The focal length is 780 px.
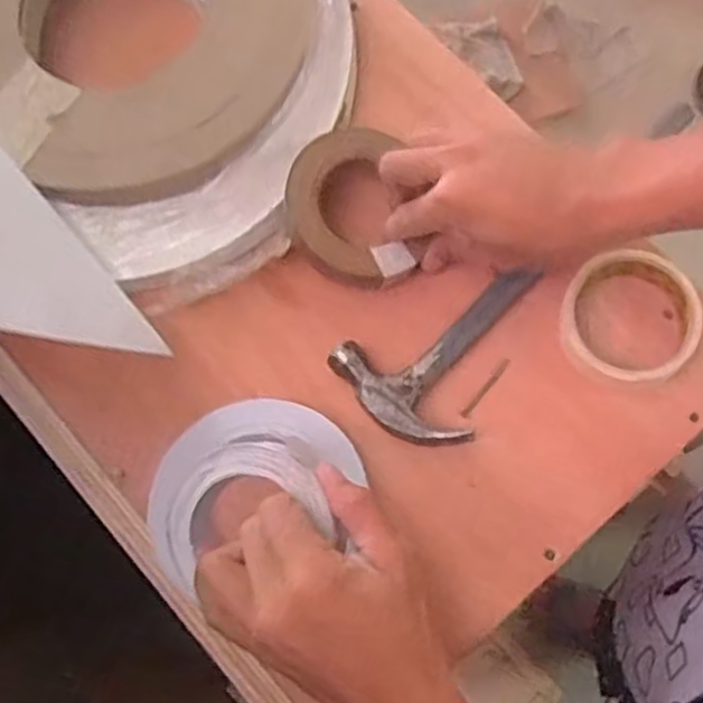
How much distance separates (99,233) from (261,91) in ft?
0.471

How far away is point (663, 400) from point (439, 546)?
0.178 metres

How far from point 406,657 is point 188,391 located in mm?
252

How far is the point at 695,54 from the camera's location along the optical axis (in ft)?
5.447

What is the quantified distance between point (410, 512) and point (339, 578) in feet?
0.434

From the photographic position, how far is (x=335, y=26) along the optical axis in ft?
1.901

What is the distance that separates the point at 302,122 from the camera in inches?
21.79

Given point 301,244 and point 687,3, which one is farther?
point 687,3

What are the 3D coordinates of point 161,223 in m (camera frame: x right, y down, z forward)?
(-0.124, -0.084, 0.559)

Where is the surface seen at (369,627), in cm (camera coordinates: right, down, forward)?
(1.0, 13.1, 36.2)

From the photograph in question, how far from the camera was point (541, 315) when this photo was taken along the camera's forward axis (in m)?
0.511

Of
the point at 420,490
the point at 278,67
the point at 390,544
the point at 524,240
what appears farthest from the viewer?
the point at 278,67

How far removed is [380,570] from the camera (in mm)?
377

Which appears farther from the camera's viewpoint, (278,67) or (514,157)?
(278,67)

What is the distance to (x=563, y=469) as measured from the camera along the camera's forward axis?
49.5 cm

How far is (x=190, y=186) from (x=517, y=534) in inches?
12.55

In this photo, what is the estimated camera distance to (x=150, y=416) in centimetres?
53.8

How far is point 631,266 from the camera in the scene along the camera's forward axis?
1.713 ft

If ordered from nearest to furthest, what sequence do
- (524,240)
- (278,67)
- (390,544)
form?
(390,544) → (524,240) → (278,67)

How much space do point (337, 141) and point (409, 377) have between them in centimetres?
16.4

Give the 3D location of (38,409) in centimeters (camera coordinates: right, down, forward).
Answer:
(-19.9, 4.0, 53.7)

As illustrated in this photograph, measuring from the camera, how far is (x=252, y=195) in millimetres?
557

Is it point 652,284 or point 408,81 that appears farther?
point 408,81
